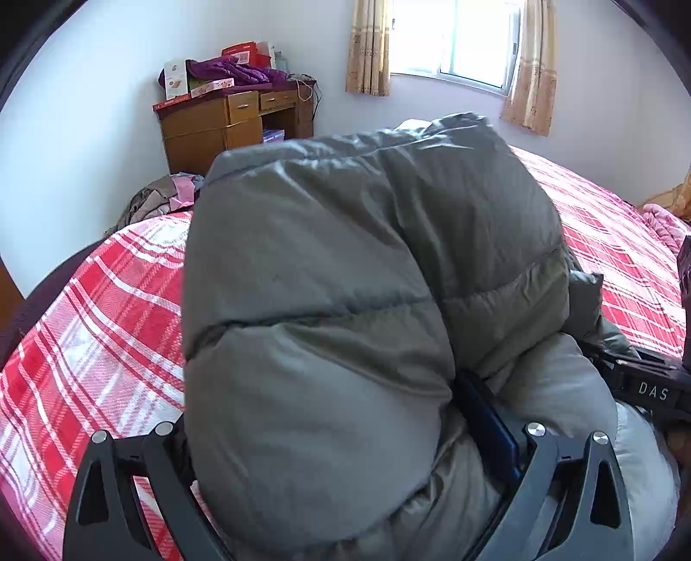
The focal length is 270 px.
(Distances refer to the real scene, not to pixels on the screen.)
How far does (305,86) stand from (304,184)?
2.08m

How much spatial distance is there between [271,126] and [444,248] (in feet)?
6.64

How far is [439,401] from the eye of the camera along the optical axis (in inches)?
3.34

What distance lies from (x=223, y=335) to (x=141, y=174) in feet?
5.49

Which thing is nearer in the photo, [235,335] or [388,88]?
[235,335]

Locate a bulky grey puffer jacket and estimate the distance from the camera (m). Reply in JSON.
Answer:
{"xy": [346, 302], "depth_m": 0.081}

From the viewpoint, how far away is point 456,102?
147.0 cm

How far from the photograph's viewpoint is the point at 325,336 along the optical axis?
7.4cm

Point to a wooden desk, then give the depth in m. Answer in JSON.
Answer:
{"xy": [229, 125], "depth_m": 1.012}

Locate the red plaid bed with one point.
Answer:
(108, 324)

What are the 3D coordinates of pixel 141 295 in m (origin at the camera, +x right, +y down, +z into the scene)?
(-0.180, -0.001, 0.181)

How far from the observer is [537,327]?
10.3 cm

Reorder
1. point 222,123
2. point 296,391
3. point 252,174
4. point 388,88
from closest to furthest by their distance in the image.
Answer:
point 296,391 → point 252,174 → point 222,123 → point 388,88

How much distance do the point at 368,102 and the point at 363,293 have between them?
2.17 meters

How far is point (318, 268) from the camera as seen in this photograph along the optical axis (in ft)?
0.27

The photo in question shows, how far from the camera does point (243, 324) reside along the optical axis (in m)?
0.07

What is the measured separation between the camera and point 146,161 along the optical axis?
3.448 feet

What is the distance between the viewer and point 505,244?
97 mm

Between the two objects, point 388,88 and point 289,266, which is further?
point 388,88

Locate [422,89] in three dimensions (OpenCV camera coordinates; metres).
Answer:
(0.557, -1.556, 1.480)
